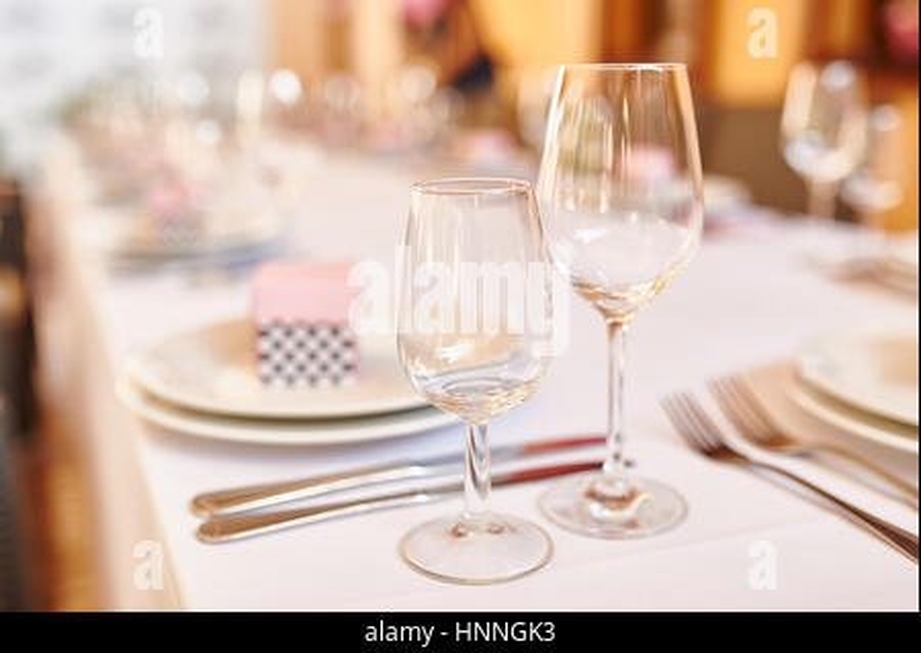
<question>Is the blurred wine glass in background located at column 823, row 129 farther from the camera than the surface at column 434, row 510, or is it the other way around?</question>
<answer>My answer is the blurred wine glass in background located at column 823, row 129.</answer>
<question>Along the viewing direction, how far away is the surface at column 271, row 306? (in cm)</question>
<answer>I'd say 104.2 cm.</answer>
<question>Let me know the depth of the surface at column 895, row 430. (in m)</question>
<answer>0.942 m, roughly.</answer>
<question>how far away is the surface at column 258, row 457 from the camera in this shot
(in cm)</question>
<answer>About 94.2 cm from the camera.</answer>
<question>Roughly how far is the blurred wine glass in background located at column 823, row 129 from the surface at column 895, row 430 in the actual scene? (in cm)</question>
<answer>Best guess: 70.4 cm.</answer>
